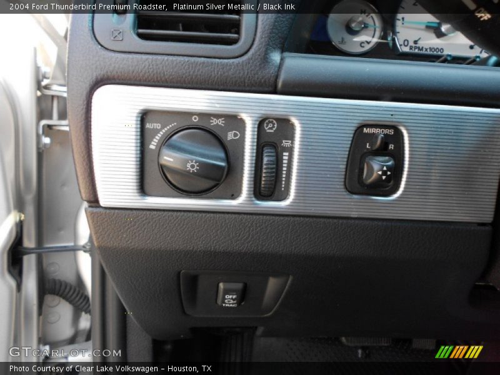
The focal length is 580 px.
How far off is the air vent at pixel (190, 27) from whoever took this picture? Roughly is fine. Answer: 58 centimetres.
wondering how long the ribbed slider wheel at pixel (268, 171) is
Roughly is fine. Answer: That's around 5 centimetres.
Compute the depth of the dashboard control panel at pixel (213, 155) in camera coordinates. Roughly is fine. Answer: I'd say 55 centimetres.
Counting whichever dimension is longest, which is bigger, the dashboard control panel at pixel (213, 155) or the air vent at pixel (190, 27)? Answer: Larger one: the dashboard control panel.
